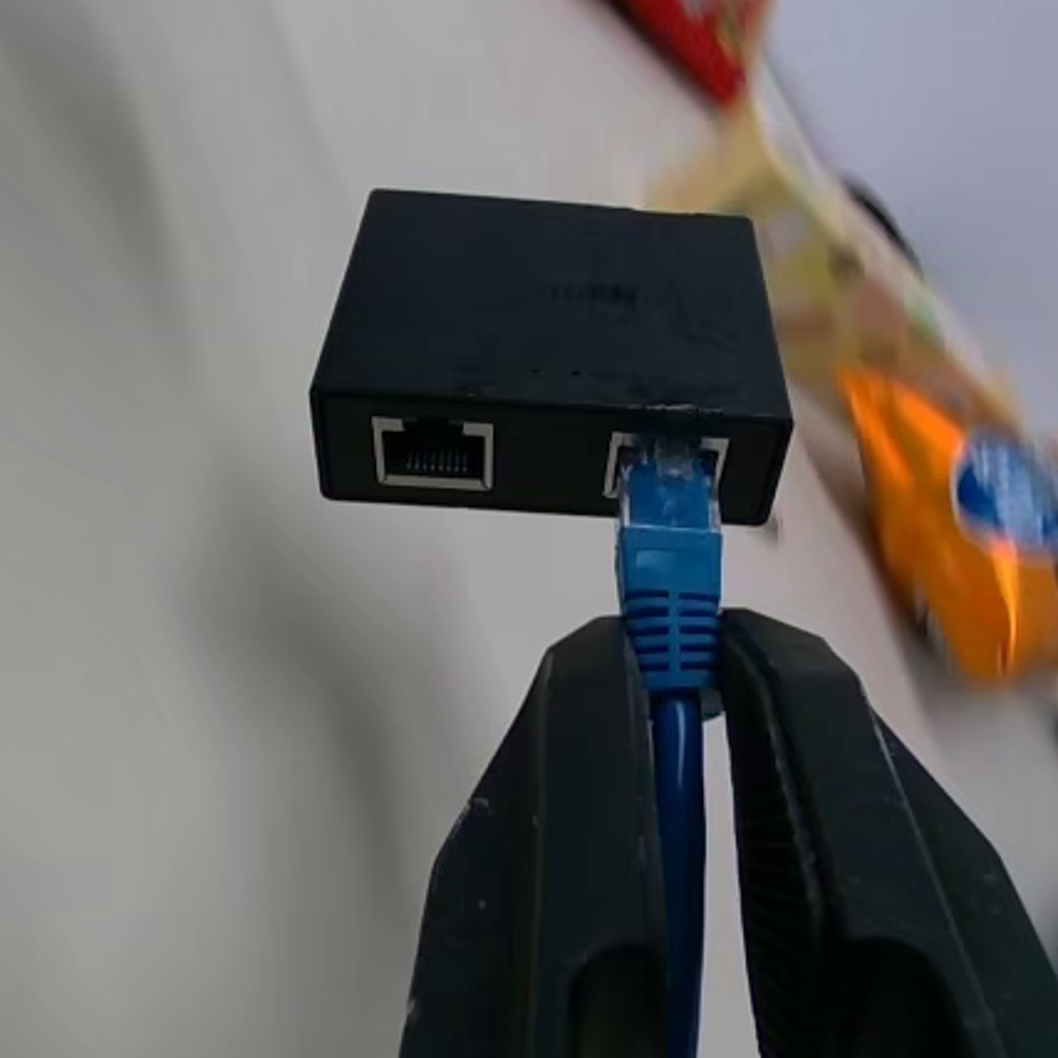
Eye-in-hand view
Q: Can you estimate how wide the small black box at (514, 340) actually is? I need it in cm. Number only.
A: 5.3
